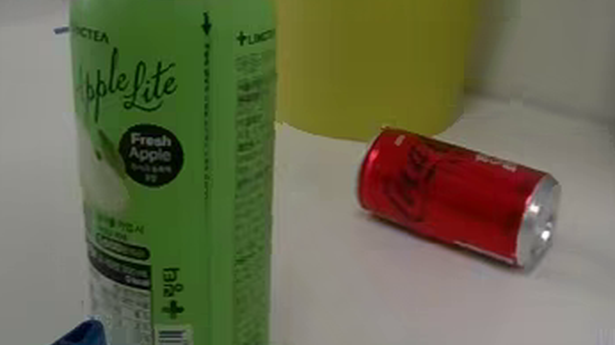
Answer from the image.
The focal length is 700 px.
Compared with the spot now at the image centre, does the bottle near (173, 48) slip out of the picture later or earlier when the camera turns right? earlier
If this photo were cut into a left photo and a right photo, which one, left or right, would the bottle near (173, 48) mostly fit into? left
